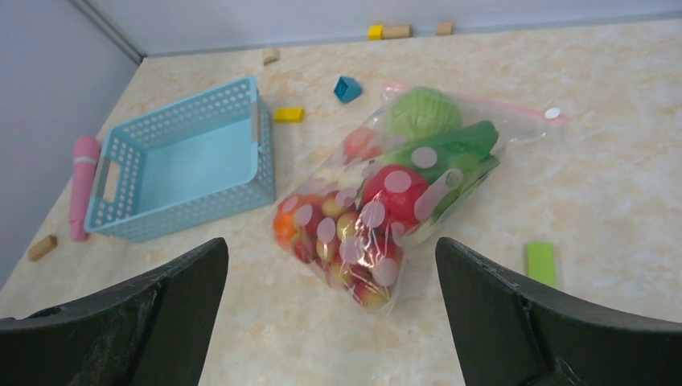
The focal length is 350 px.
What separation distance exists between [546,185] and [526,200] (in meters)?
0.032

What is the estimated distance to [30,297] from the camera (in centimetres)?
60.7

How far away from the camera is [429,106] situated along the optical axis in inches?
16.65

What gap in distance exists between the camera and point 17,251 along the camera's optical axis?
70.3cm

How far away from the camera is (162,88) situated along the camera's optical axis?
0.775m

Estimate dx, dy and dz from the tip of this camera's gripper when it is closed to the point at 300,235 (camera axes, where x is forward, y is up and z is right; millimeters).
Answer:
(250, -25, -43)

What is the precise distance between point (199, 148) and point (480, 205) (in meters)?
0.494

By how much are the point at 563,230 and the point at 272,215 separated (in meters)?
0.386

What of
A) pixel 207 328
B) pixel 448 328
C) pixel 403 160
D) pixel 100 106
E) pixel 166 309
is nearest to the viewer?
pixel 166 309

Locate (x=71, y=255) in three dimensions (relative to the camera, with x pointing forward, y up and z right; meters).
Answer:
(0.624, -0.109, -0.489)

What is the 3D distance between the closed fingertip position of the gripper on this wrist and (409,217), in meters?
0.202

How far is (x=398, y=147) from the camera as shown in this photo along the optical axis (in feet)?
1.320

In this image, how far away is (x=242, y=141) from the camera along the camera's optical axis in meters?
0.620

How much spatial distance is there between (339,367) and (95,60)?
87.5 centimetres

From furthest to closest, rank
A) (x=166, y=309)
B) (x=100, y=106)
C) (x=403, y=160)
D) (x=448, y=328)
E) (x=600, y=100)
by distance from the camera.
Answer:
(x=100, y=106) > (x=600, y=100) > (x=448, y=328) > (x=403, y=160) > (x=166, y=309)

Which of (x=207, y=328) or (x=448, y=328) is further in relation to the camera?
(x=448, y=328)

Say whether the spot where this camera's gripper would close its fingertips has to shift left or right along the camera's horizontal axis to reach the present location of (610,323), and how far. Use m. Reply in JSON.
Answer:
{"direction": "right", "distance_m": 0.053}

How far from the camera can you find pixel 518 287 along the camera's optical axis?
0.091 meters

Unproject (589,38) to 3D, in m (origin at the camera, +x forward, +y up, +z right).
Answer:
(0.505, 0.231, 0.366)

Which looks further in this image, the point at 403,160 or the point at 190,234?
the point at 190,234

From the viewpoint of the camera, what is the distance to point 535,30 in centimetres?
54.1

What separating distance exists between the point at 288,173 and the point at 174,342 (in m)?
0.468

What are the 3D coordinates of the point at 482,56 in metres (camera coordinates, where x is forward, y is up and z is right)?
(0.548, 0.220, 0.224)

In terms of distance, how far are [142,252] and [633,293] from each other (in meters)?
0.671

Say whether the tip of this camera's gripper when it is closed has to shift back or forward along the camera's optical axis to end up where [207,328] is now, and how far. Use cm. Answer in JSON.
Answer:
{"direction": "back", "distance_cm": 2.6}

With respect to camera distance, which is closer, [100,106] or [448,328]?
[448,328]

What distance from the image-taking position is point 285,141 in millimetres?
593
